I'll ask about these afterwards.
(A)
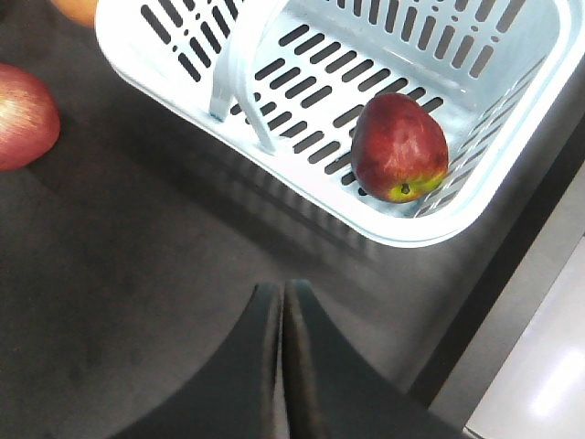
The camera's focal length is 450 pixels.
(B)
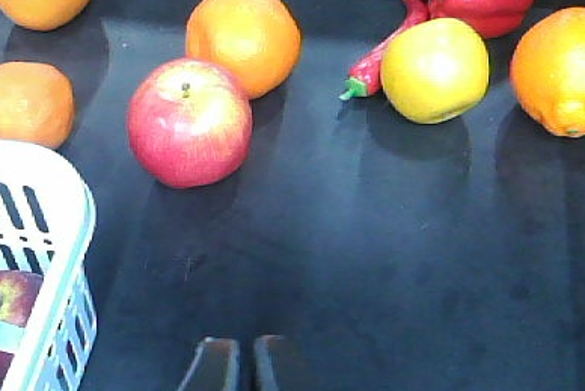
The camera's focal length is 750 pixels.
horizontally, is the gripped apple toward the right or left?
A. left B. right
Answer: A.
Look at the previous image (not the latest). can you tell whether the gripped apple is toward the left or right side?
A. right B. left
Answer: A.
